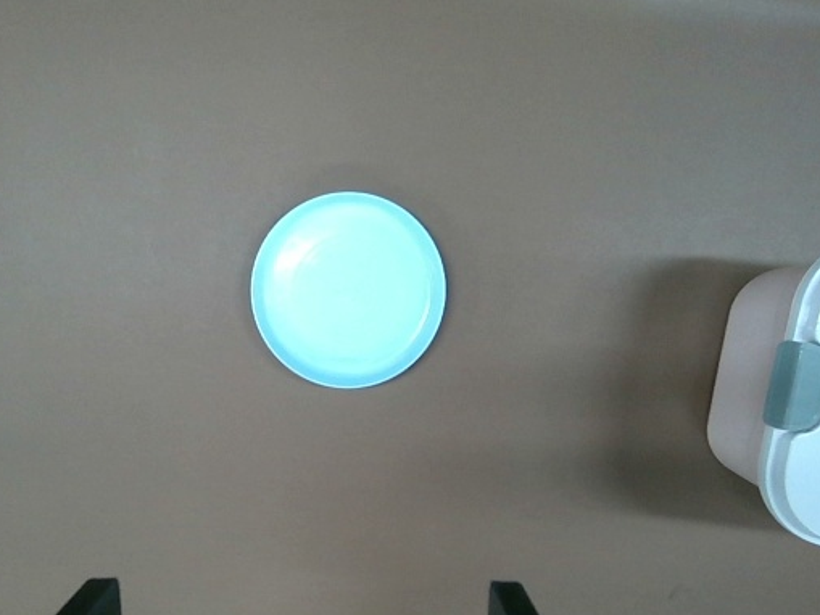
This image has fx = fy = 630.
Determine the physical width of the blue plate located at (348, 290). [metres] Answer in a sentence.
The blue plate located at (348, 290) has a width of 0.187 meters.

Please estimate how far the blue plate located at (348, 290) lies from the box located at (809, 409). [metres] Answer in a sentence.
Going straight from the blue plate located at (348, 290) to the box located at (809, 409) covers 0.383 meters.

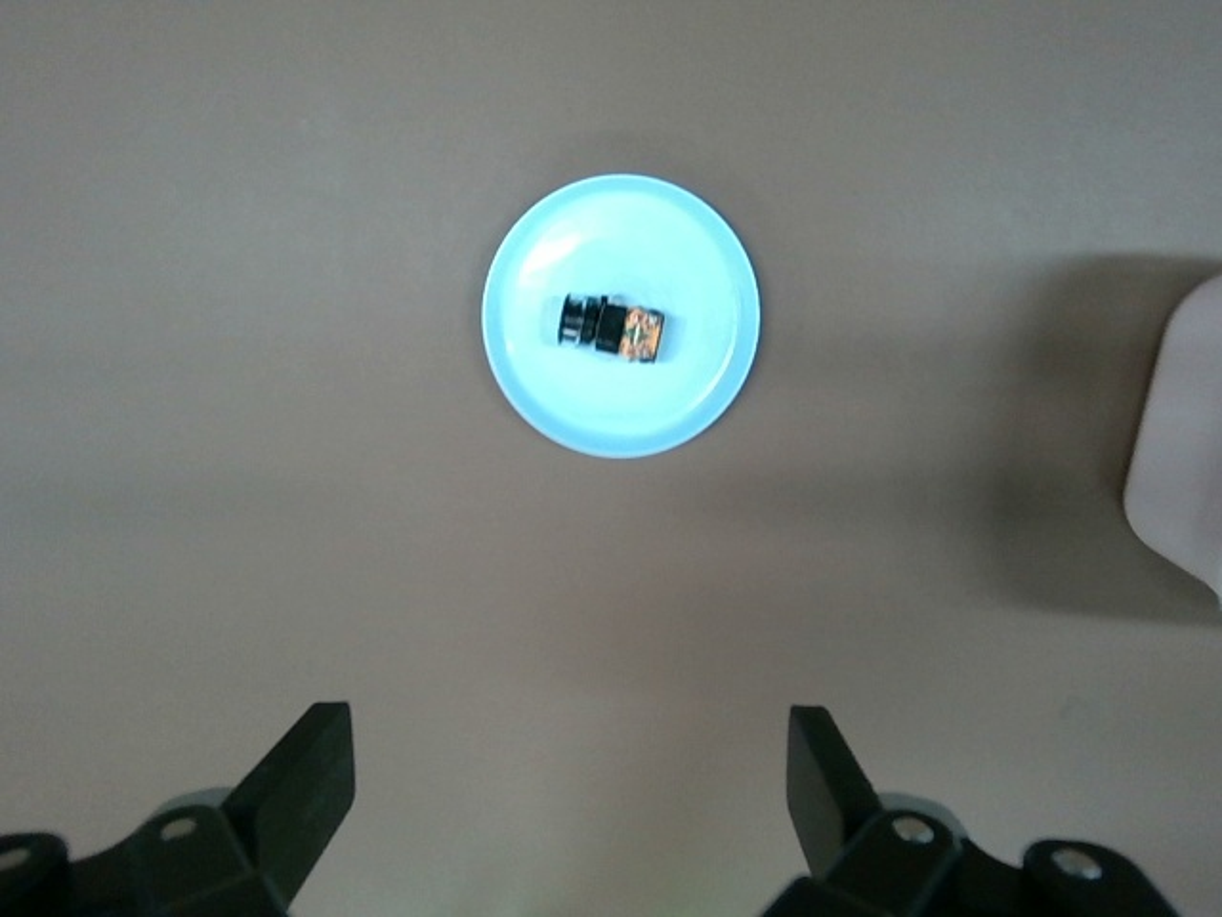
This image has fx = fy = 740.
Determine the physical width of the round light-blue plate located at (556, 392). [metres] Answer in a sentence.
The round light-blue plate located at (556, 392) has a width of 0.186 meters.

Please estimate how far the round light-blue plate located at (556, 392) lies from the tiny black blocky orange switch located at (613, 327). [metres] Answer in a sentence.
Going straight from the round light-blue plate located at (556, 392) to the tiny black blocky orange switch located at (613, 327) covers 0.067 meters.

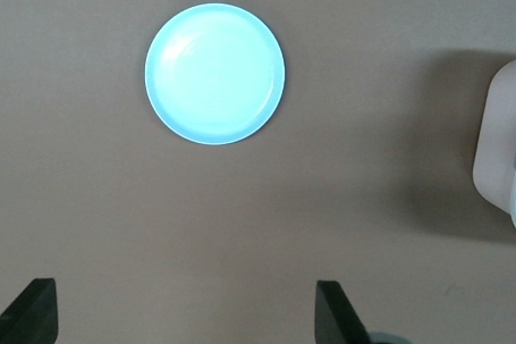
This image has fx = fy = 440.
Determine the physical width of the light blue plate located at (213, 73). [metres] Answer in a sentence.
The light blue plate located at (213, 73) has a width of 0.187 meters.

